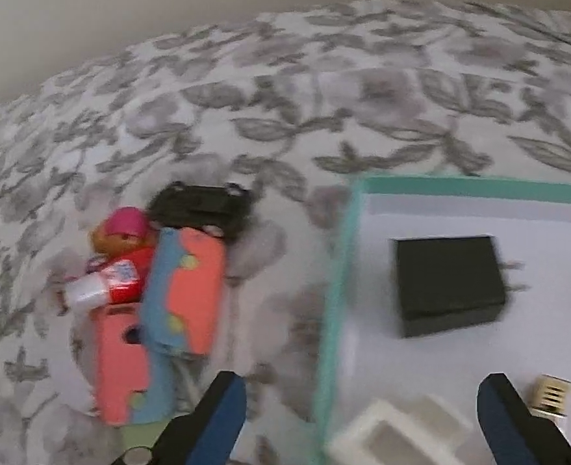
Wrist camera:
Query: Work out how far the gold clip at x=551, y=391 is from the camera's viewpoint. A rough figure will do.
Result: 13 cm or so.
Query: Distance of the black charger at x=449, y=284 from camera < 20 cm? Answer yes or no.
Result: Yes
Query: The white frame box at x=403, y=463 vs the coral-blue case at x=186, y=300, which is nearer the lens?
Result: Looks like the white frame box.
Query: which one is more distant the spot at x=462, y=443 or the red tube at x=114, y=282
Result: Looks like the red tube at x=114, y=282.
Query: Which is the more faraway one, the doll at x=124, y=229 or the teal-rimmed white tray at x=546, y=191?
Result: The doll is the farther one.
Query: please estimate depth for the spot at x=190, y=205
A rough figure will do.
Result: 25 cm, roughly.
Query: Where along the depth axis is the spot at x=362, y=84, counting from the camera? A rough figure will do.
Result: It's 30 cm away.
